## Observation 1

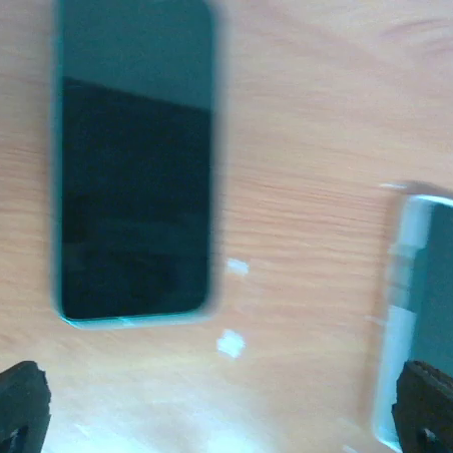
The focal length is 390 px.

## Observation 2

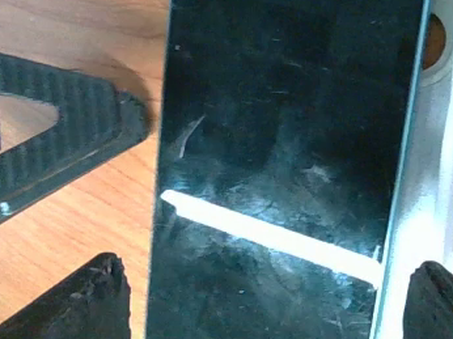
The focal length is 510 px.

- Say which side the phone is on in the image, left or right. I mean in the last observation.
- Right.
